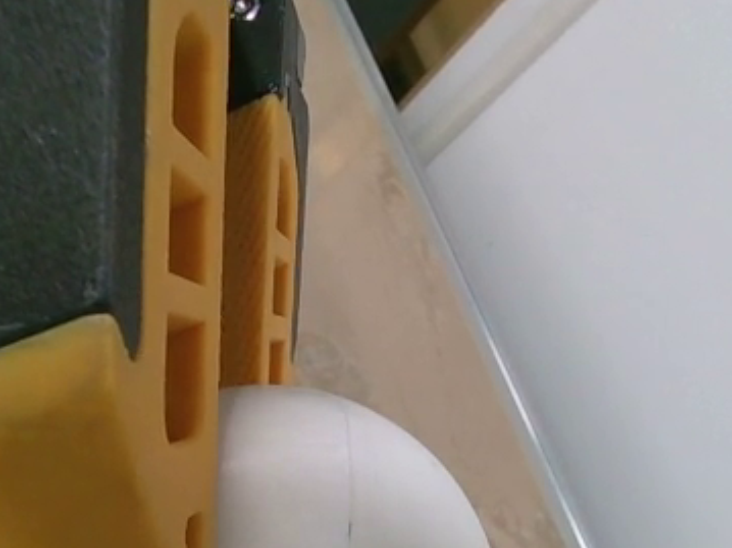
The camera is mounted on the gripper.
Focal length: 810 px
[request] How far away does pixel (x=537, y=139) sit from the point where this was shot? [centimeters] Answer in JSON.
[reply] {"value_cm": 67.7}
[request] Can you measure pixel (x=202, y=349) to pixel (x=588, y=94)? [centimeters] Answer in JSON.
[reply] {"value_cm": 61.9}
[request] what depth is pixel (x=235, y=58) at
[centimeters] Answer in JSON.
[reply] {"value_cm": 10.2}
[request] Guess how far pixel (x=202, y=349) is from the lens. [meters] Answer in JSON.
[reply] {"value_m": 0.069}
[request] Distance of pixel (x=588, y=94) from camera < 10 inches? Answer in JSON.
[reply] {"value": false}
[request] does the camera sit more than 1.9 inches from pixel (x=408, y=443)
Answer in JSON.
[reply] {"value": true}
